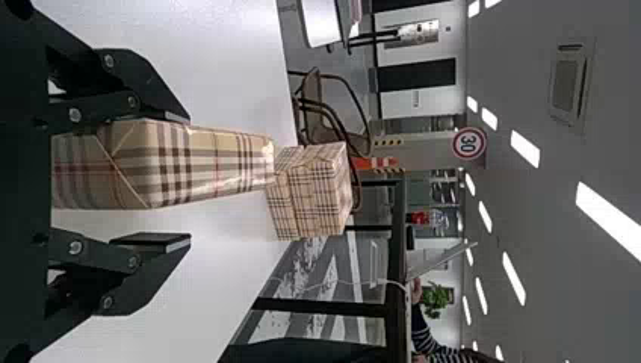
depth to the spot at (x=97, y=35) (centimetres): 21
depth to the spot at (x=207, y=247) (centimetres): 31
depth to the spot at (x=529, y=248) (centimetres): 469
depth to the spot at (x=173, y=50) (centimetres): 27
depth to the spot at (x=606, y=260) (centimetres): 295
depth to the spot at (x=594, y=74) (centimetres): 296
